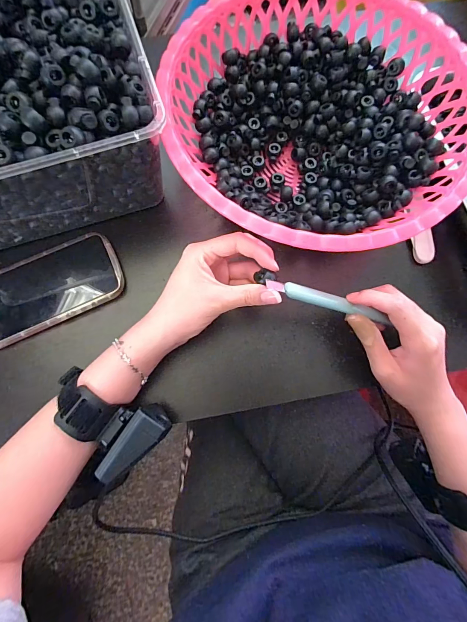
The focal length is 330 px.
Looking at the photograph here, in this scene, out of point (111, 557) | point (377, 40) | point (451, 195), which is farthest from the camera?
point (111, 557)

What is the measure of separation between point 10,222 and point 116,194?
0.103 m

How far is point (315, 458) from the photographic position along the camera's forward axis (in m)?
0.431

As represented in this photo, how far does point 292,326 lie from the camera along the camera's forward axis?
1.153ft

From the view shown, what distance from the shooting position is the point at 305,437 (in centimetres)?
42.9

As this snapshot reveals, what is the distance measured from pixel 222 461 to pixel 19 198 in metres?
0.401

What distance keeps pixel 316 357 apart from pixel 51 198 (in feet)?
0.987

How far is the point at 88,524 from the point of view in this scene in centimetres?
103.8

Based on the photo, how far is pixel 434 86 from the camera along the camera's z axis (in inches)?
12.80

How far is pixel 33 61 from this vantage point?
0.220 meters

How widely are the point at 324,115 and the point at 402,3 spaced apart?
130 mm

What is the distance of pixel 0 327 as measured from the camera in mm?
460

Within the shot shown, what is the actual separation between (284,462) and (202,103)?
0.441 metres

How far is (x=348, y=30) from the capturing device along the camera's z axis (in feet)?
1.118

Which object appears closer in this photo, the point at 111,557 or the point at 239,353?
the point at 239,353

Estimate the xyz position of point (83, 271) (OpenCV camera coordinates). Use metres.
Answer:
(-0.243, -0.067, 0.519)

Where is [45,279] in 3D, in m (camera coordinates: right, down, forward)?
(-0.288, -0.051, 0.489)

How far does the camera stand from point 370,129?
1.091ft

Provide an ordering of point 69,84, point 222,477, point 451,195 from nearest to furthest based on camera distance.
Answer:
1. point 69,84
2. point 451,195
3. point 222,477

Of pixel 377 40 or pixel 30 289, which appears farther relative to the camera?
pixel 30 289

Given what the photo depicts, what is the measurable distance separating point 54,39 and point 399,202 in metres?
0.337

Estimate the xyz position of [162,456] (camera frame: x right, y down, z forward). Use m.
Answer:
(-0.222, 0.439, 1.060)
